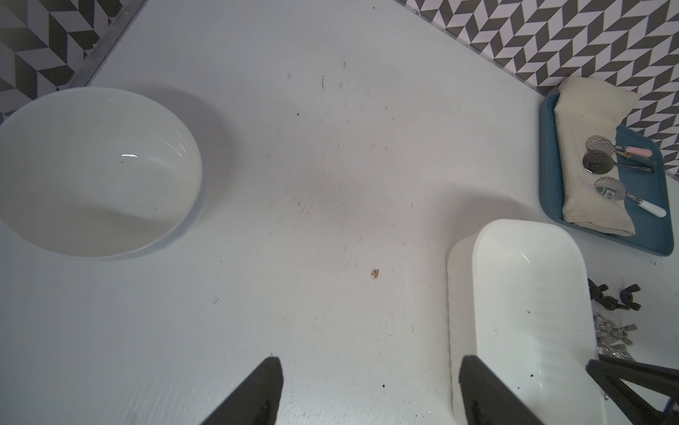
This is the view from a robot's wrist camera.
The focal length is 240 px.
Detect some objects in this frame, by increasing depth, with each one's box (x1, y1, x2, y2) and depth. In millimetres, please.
- white bowl: [447, 219, 606, 425], 333 mm
- metal spoon: [594, 177, 667, 218], 411 mm
- metal spoon: [582, 151, 654, 175], 419 mm
- beige cloth napkin: [555, 76, 640, 236], 421 mm
- metal spoon: [585, 135, 656, 167], 428 mm

